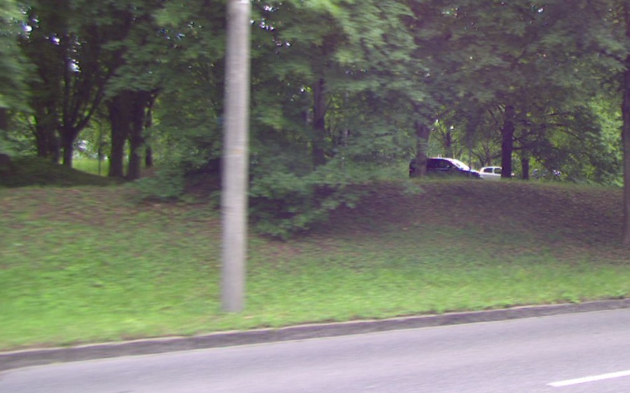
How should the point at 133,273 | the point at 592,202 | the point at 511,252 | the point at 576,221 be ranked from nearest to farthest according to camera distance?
the point at 133,273 < the point at 511,252 < the point at 576,221 < the point at 592,202

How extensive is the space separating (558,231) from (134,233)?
9.31m

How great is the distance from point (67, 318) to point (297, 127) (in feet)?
19.3

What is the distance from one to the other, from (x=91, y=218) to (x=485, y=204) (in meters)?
8.81

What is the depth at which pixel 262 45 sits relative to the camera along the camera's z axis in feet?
45.6

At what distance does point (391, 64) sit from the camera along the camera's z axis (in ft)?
40.2

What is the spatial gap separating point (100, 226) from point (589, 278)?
27.8 feet

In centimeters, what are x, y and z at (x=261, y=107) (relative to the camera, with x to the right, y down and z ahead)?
(-91, -152, 1220)

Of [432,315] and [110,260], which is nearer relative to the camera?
[432,315]

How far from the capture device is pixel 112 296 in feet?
30.9

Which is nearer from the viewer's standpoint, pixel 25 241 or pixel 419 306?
pixel 419 306

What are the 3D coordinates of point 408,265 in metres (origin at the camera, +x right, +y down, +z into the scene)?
(1.63, 1.14, 11.42)

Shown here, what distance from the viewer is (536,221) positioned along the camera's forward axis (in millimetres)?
15690

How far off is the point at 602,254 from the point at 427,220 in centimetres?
383

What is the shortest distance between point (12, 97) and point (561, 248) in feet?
36.0

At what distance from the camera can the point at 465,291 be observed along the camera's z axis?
9.35m

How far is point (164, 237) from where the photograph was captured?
12177 millimetres

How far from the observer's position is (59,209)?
12.7 meters

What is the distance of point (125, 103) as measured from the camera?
23.3m

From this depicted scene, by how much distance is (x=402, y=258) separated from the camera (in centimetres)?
1232

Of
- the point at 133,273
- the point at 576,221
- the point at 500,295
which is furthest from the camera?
the point at 576,221

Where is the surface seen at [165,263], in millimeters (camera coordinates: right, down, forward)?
(-2321, 1016, 11183)

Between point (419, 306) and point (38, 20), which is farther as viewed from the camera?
point (38, 20)
